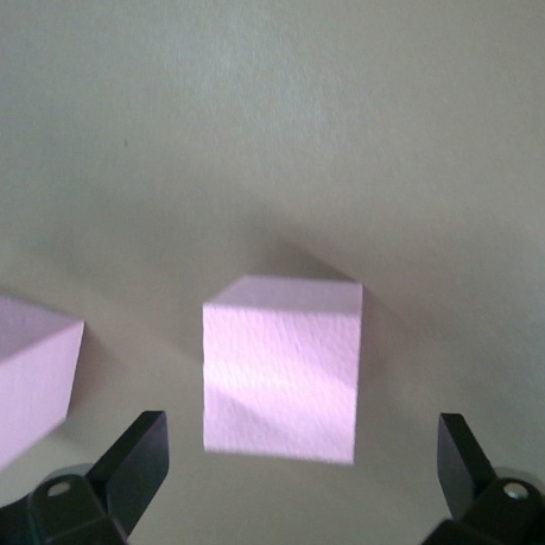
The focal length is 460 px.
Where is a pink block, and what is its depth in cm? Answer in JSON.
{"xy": [12, 349], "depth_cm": 20.1}
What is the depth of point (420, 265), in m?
0.227
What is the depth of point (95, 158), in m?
0.232
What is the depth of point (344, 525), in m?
0.254
